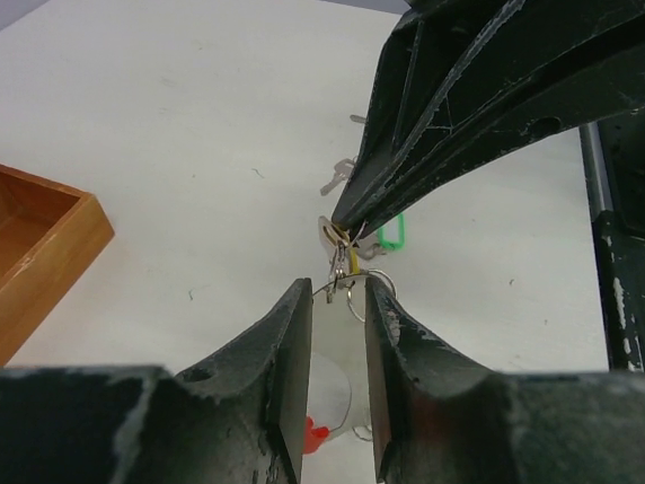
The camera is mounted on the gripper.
Q1. How far apart, point to point, are point (x=336, y=238) and point (x=240, y=286)?
1. 18.3 cm 2. 31.9 cm 3. 55.7 cm 4. 97.4 cm
A1. 1. 18.3 cm

Q2. farther from camera: point (x=628, y=176) or point (x=240, y=286)?
1. point (x=628, y=176) 2. point (x=240, y=286)
A2. 1. point (x=628, y=176)

Q3. Determine the distance from point (x=628, y=176) to point (x=132, y=5).
1. 31.9 cm 2. 130.6 cm 3. 64.5 cm
A3. 3. 64.5 cm

